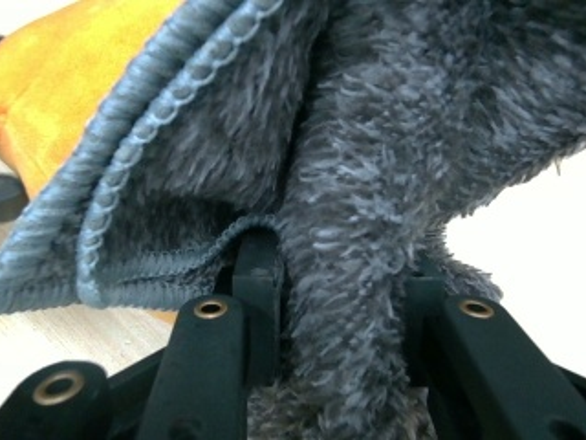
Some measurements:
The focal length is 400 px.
**What is the depth value of the spot at pixel [579, 233], in centimeters?**
It's roughly 21.7cm from the lens.

**Guess how far the spot at pixel [314, 19] is from the lens. (in centimeters)**
Roughly 6.8cm.

**How far would I have to move to get from the grey fuzzy cloth @ [412, 138] to the spot at pixel [46, 268] in a straight line, in centimeters?**
7.0cm

**Of the two, the spot at pixel [279, 400] and the spot at pixel [231, 385], which one is farther back?**
The spot at pixel [279, 400] sits farther back.

